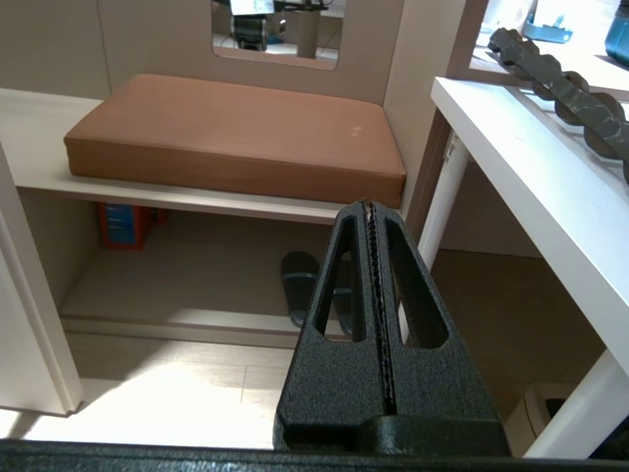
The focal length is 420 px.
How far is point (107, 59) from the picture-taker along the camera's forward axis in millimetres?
1108

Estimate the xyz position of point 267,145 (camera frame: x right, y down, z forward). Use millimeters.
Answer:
(-95, -182, 859)

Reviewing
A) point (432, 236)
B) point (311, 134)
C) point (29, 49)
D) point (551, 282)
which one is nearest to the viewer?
point (432, 236)

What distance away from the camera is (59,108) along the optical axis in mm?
1081

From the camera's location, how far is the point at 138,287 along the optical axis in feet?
3.57

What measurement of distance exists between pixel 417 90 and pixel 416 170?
169 millimetres

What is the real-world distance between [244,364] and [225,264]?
11.60 inches

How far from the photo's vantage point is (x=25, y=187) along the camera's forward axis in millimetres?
797

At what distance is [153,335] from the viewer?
3.395 feet

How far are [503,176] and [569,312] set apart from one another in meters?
1.05

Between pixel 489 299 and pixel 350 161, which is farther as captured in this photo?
pixel 489 299

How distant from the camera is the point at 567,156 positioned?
0.45 meters

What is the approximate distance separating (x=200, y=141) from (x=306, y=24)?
50.0 cm

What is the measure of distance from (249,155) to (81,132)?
12.54 inches

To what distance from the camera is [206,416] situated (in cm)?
90.1

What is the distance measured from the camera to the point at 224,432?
0.88 m

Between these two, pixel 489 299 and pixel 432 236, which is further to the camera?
pixel 489 299

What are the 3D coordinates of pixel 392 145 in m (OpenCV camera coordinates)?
(0.174, -0.202, 0.941)

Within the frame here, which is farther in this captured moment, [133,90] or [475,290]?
[475,290]

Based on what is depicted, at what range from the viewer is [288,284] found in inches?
43.88

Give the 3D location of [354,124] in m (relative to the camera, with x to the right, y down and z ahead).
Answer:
(0.094, -0.263, 1.002)

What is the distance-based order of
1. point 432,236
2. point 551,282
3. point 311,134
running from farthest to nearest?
point 551,282 > point 311,134 > point 432,236

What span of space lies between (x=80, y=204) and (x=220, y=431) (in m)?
0.65
